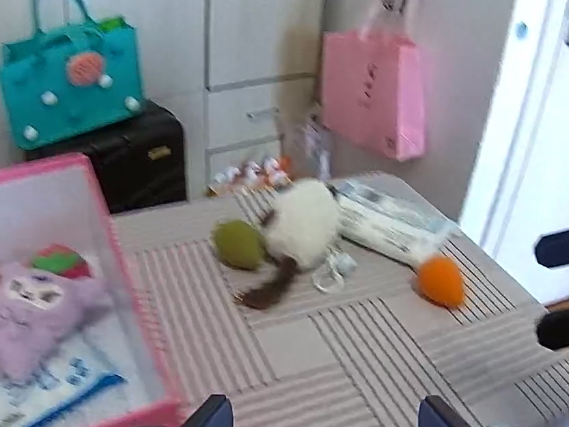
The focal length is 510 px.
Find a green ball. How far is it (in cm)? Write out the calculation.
Pixel: (240, 244)
Edges: (212, 251), (263, 241)
Size in pixels = √((263 − 212)² + (251 − 241)²) = 52 px
True size ≈ 5.0 cm
Depth = focal length × true size / size in pixels = 510 × 5.0 / 52 = 49.0 cm
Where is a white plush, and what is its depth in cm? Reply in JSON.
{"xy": [304, 229], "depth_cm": 46.3}
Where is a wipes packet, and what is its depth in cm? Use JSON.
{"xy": [393, 222], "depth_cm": 54.1}
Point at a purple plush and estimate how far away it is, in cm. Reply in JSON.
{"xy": [35, 318], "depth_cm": 33.5}
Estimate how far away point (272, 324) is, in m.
0.43
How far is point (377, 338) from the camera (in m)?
0.43
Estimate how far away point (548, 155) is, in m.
1.08
